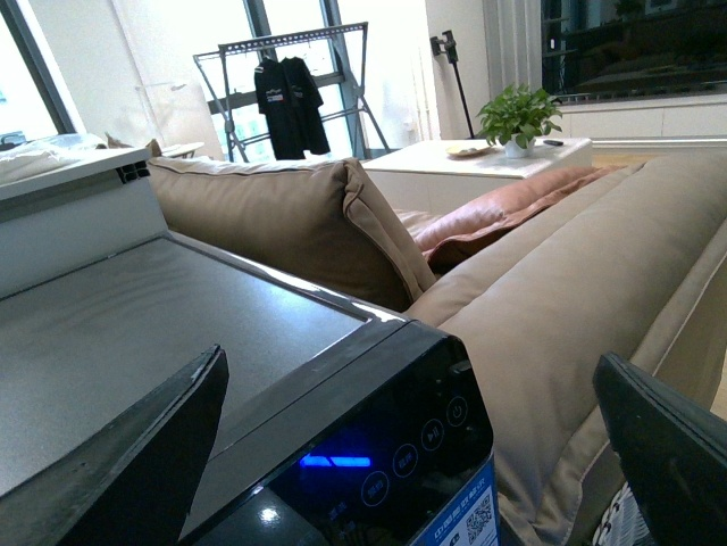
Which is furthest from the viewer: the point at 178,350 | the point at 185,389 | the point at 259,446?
the point at 178,350

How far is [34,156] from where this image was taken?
0.587 m

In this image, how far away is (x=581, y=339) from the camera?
1.552 ft

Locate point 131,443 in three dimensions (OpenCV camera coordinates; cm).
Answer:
(-3.6, 2.5, 7.0)

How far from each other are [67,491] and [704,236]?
0.876 m

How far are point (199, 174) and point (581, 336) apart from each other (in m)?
0.778

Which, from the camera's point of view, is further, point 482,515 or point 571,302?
point 571,302

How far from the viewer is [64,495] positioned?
61mm

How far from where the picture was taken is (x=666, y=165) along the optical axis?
86.0 centimetres

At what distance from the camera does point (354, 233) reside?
654 millimetres

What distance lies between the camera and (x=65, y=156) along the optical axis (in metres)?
0.617

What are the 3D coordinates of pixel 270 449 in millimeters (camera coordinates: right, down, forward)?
(-42, 78, 208)

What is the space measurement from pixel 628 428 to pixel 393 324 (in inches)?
7.95

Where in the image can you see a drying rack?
[293,39]

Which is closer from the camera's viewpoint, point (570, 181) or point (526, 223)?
point (526, 223)

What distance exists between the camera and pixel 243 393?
26.7 centimetres

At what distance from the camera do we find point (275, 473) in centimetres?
19.7

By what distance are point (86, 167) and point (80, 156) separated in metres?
0.059
